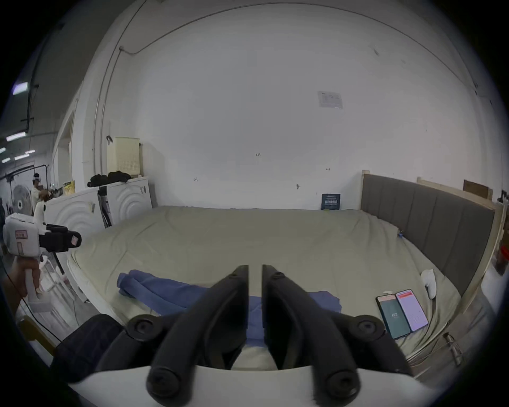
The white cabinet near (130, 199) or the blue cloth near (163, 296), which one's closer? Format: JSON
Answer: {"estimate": "blue cloth"}
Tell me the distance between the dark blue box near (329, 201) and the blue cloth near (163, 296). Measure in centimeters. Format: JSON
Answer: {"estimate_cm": 134.7}
